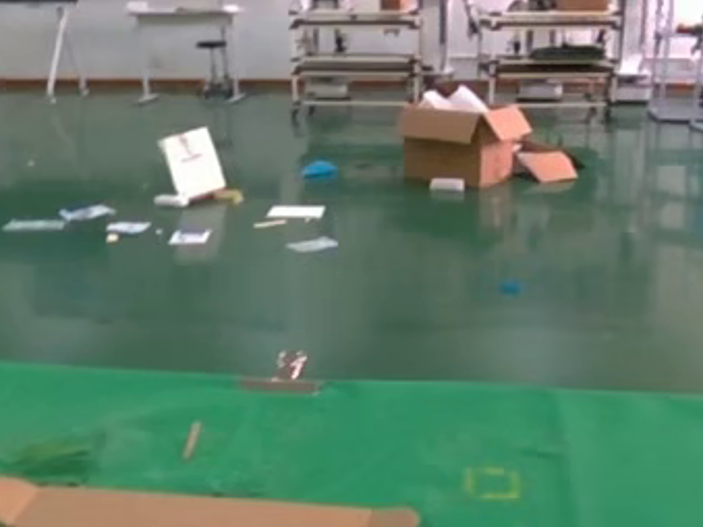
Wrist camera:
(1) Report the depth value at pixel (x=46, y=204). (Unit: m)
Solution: approx. 4.22 meters
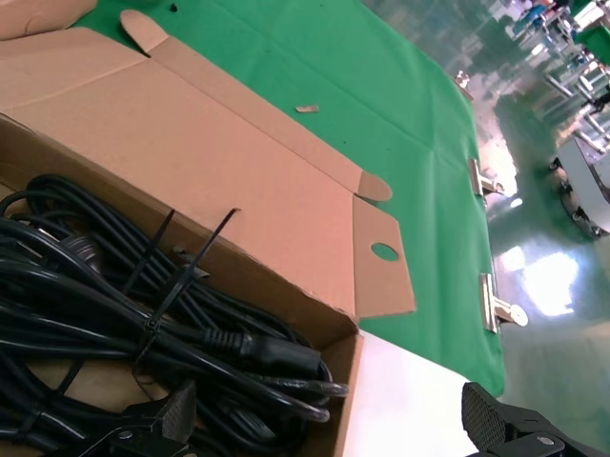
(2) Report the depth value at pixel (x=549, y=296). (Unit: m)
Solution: approx. 2.33 meters
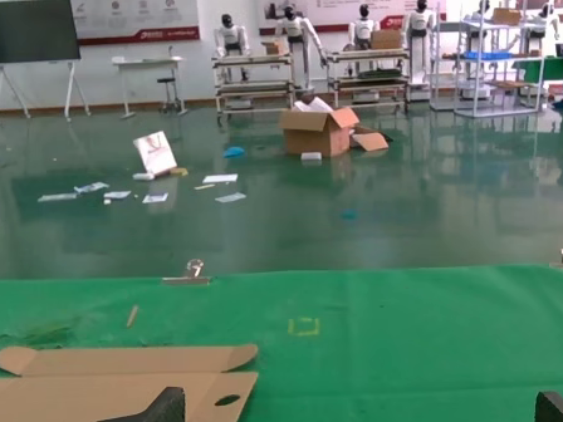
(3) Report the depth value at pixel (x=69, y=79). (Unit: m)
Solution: approx. 7.06 meters
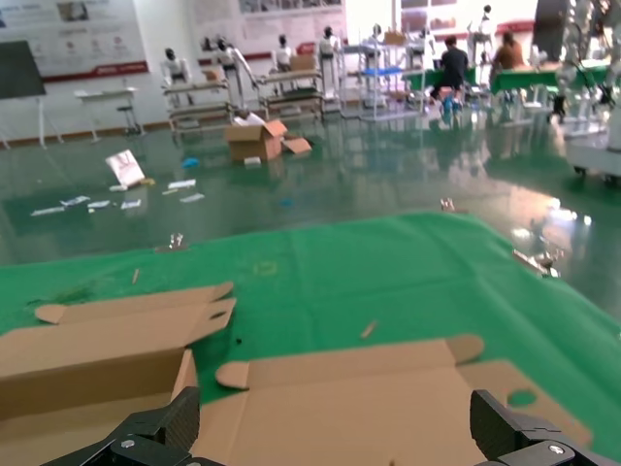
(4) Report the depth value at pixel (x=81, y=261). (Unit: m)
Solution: approx. 0.76 meters
